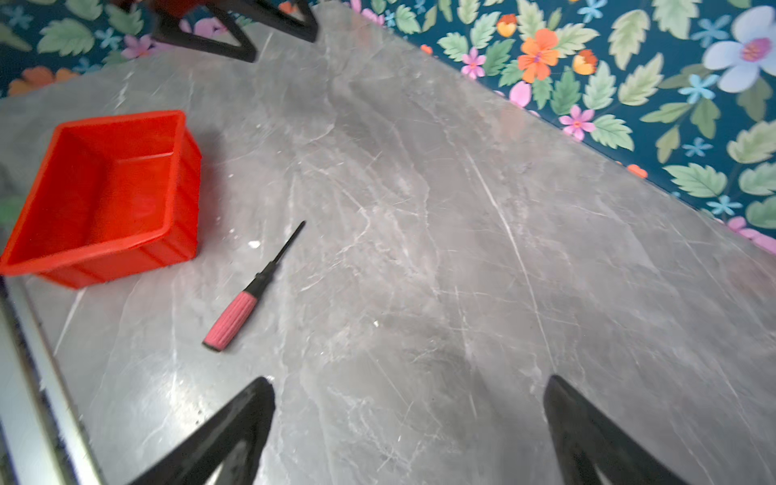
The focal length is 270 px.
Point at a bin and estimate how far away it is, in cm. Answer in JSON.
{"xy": [109, 189], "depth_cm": 37.0}
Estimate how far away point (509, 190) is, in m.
0.443
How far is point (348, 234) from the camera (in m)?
0.373
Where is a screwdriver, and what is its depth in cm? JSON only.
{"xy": [251, 289], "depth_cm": 31.0}
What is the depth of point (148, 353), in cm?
27.8
